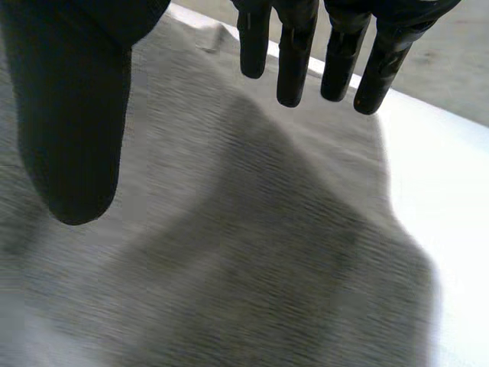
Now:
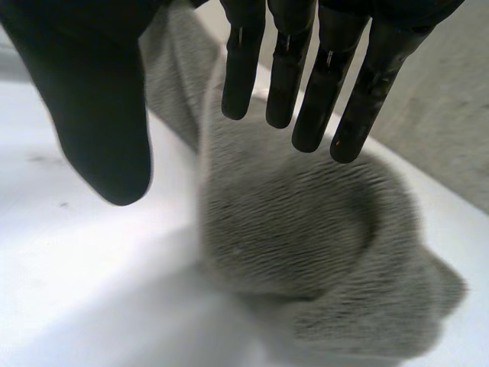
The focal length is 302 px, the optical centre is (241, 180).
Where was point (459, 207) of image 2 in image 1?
[404, 103]
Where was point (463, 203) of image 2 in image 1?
[409, 99]
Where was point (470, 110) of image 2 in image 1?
out of view
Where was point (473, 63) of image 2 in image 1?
out of view
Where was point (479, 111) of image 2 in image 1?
out of view
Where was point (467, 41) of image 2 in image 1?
out of view
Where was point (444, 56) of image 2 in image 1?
out of view
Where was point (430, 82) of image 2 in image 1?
out of view
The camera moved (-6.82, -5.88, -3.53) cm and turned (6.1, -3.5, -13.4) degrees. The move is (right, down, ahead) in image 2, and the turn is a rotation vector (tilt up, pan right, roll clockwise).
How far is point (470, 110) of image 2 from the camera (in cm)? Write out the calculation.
Match in image 1: out of view, so can't triangulate
Depth ≈ 58.7 cm
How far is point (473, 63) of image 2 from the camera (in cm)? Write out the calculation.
Match in image 1: out of view, so can't triangulate
Depth ≈ 57.3 cm
